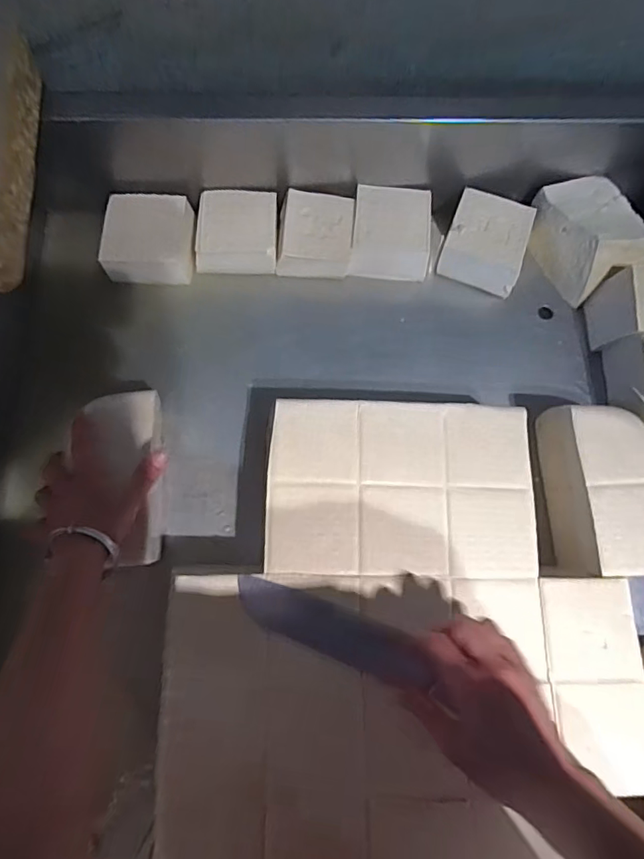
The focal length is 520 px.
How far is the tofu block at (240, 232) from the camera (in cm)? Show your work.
Endpoints: (236, 190), (236, 274)
True span ≈ 10.7 cm
Apparent span = 274 − 190 = 84 px
Distance = focal length × true span ÷ apparent span = 520 × 10.7 ÷ 84 = 66.2 cm
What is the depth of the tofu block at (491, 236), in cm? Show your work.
Endpoints: (501, 196), (471, 287)
True span ≈ 12.0 cm
Apparent span = √((501 − 471)² + (287 − 196)²) = 96 px
Distance = focal length × true span ÷ apparent span = 520 × 12.0 ÷ 96 = 65.0 cm
